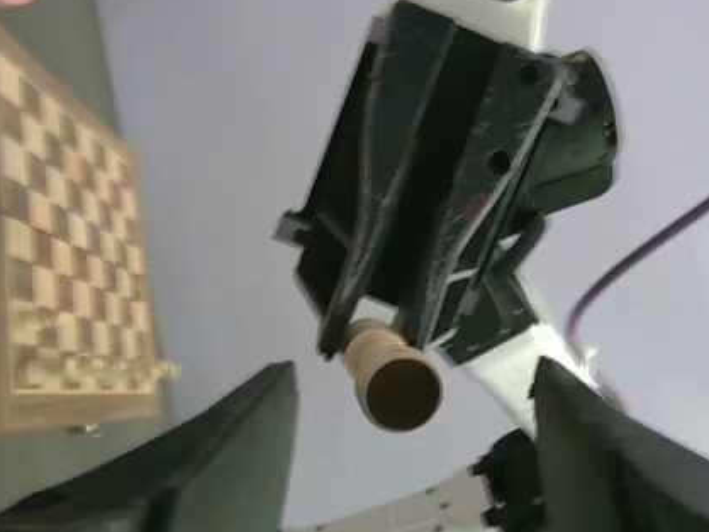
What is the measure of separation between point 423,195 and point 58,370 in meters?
0.392

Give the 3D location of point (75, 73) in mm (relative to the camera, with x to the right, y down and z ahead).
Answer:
(-278, -192, 690)

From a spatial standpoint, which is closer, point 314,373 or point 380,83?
point 380,83

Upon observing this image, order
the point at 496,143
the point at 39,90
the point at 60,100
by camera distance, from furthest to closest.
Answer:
the point at 60,100
the point at 39,90
the point at 496,143

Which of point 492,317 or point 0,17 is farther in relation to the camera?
point 0,17

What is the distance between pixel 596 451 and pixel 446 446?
82.0 centimetres

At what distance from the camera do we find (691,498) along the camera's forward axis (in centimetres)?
6.7

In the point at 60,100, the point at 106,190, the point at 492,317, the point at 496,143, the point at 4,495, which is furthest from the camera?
the point at 106,190

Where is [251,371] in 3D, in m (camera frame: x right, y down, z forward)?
(-0.133, 0.139, 0.876)

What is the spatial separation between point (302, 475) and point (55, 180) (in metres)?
0.513

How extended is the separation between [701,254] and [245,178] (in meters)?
0.613

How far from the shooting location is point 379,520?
0.550 meters

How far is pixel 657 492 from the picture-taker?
7.1 cm

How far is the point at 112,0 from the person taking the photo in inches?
33.01

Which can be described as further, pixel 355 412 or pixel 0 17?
pixel 355 412

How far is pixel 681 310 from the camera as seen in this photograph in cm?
86.6

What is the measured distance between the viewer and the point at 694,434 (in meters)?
0.875

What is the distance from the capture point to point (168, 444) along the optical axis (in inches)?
3.77

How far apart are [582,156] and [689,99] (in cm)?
65.6

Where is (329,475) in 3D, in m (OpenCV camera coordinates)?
(-0.032, 0.280, 0.881)

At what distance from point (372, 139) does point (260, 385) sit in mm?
103

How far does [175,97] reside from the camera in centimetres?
84.7

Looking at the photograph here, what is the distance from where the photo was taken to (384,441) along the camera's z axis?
2.873ft
